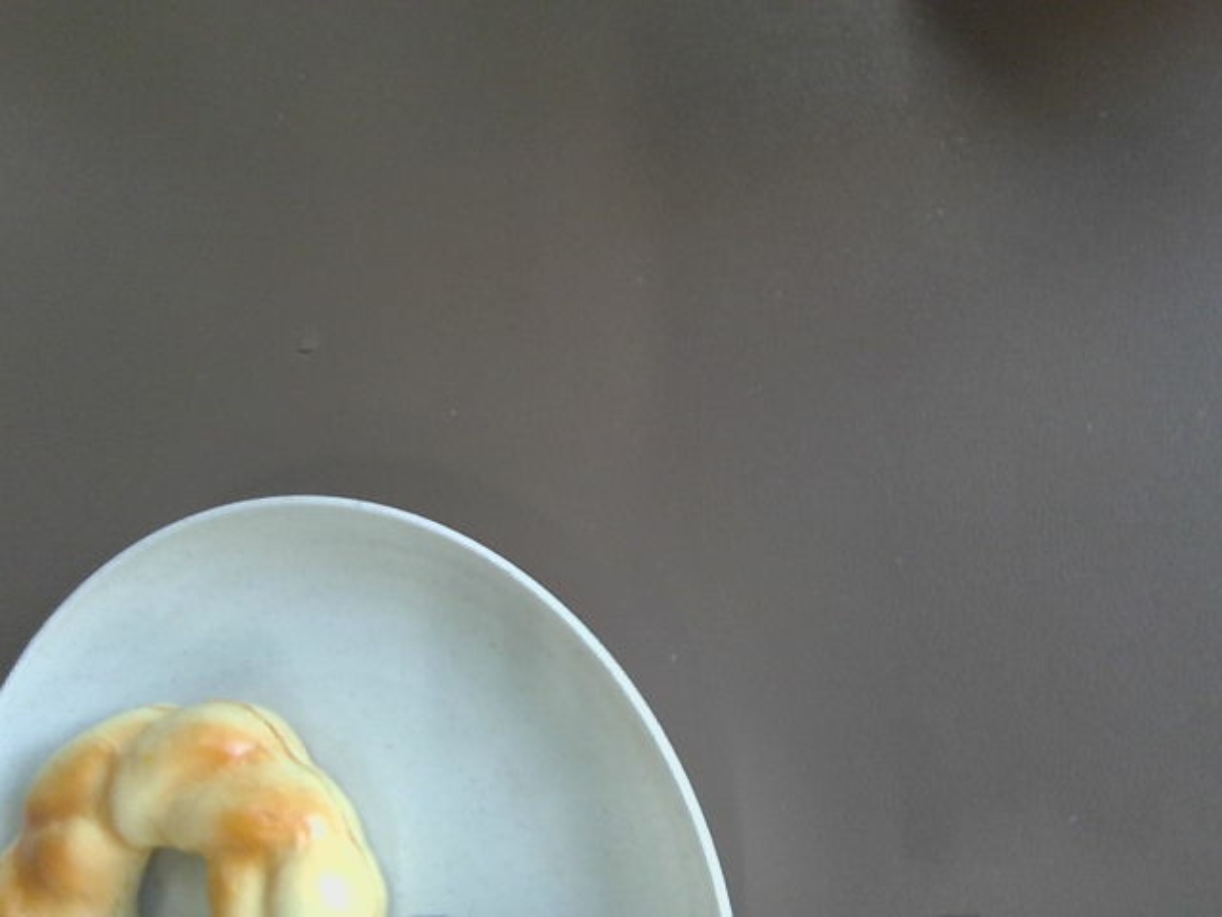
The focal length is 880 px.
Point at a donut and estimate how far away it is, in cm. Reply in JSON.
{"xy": [218, 782], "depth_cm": 18.7}
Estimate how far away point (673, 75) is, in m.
0.213
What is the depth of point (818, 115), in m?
0.201
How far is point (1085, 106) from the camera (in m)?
0.183
